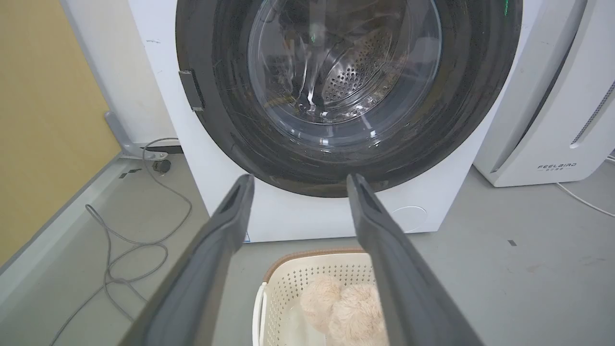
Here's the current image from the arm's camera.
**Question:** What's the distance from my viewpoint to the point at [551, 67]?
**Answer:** 22.7 in, roughly.

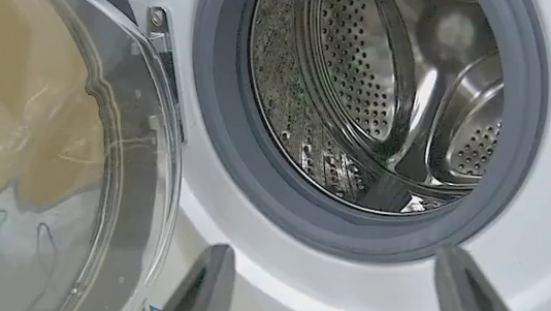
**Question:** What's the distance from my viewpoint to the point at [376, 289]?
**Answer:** 20.0 in, roughly.

